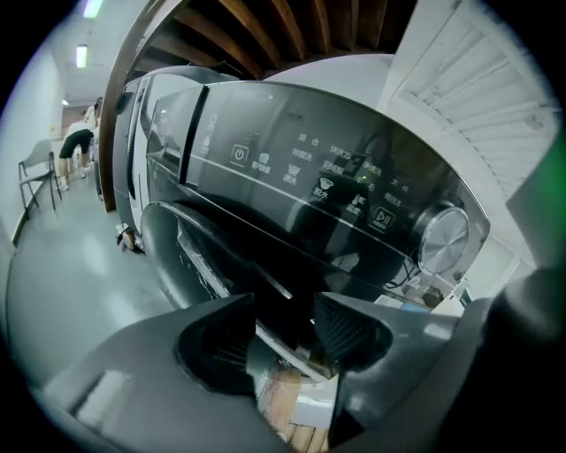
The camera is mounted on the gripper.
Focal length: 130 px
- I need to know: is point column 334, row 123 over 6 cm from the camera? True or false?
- True.
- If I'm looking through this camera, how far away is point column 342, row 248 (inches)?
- 4.3 in.
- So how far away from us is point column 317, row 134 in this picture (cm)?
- 8.7 cm.
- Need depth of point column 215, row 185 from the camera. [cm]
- 13.1 cm.
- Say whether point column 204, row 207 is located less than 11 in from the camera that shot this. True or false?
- True.
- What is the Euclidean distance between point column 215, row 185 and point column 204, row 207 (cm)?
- 3.5 cm.
